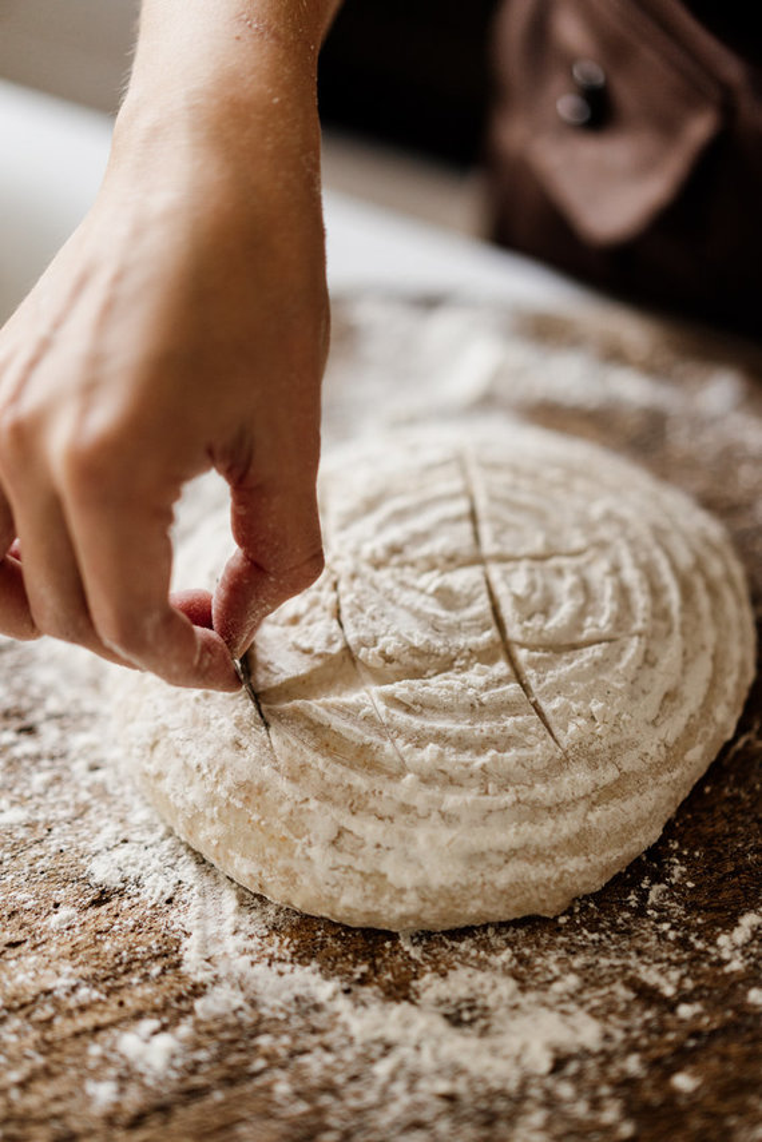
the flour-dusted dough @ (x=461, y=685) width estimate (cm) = 19.0
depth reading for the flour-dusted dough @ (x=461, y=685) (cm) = 39.7
